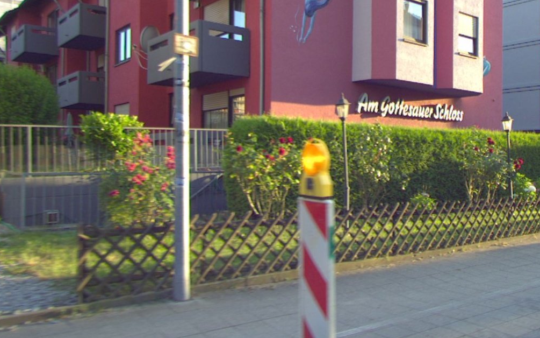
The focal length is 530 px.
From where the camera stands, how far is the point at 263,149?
29.1ft

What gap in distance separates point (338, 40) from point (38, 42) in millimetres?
18515

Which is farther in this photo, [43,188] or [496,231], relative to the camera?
[43,188]

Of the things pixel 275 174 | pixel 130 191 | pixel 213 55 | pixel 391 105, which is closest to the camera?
pixel 130 191

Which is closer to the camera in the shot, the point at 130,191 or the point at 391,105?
the point at 130,191

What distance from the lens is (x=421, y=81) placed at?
613 inches

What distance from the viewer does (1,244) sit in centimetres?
780

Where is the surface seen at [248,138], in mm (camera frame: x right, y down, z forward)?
(-381, -551, 10234)

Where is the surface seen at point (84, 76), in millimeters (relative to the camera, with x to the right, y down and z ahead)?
(-9043, -4418, 27979)

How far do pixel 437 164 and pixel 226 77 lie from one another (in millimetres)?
6733

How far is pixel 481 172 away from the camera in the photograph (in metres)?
11.3

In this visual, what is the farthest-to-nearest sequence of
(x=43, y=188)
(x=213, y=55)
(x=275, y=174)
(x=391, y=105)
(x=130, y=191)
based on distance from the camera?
(x=391, y=105), (x=213, y=55), (x=43, y=188), (x=275, y=174), (x=130, y=191)

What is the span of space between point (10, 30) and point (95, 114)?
26.3 m

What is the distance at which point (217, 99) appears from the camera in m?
16.8

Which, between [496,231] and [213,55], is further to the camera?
[213,55]

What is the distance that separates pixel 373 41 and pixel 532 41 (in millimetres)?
23372

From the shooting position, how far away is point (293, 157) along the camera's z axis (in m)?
8.62

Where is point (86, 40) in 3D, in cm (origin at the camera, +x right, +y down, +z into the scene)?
(-805, -555, 2517)

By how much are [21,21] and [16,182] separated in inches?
969

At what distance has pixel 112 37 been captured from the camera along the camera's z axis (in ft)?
71.1

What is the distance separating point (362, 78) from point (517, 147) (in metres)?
4.82

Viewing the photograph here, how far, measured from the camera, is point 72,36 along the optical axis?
79.5ft

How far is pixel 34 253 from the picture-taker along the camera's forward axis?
7.24m
